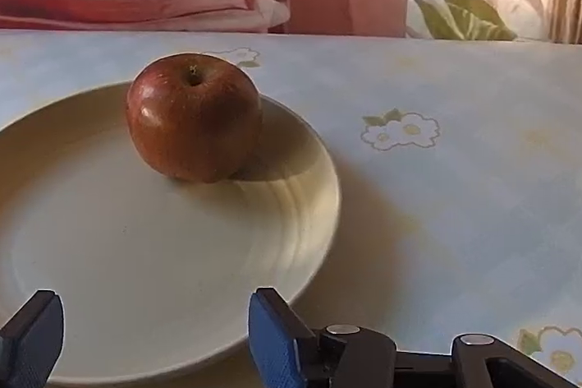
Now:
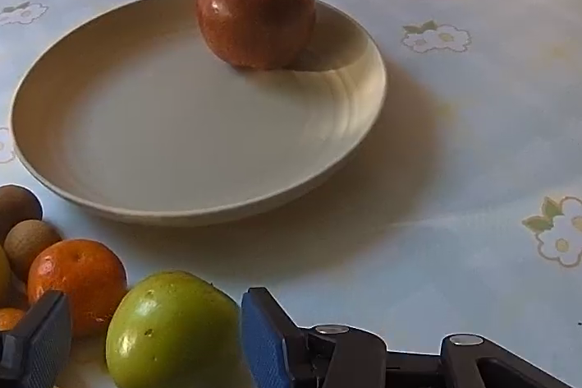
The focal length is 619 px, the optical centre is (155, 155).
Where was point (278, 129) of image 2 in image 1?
[218, 256]
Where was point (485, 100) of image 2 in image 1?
[455, 207]
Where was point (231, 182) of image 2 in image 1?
[162, 324]
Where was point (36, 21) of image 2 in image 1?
out of view
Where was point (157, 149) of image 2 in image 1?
[82, 280]
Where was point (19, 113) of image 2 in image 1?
out of view
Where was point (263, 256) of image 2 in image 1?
out of view
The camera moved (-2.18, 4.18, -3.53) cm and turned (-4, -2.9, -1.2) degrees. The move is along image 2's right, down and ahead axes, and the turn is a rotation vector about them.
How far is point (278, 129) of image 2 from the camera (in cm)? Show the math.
Match in image 1: (218, 256)
Lens distortion: small
With the camera's turn undone = (218, 256) rotated by (4, 2.9, 1.2) degrees = (247, 214)
Shift in y = 214 − 129 = 85 px
Pixels from centre = 214 − 155 = 59 px
Depth = (focal length × move down − pixels from centre × move ahead) ÷ shift = (619 × 4.18 − 59 × (-3.53)) ÷ 85 = (2587.42 − (-208.27)) ÷ 85 = 2795.69 ÷ 85 = 32.9 cm
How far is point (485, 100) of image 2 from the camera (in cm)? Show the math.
Match in image 1: (455, 207)
Lens distortion: too large to triangulate
Depth by eye ≈ 31.5 cm
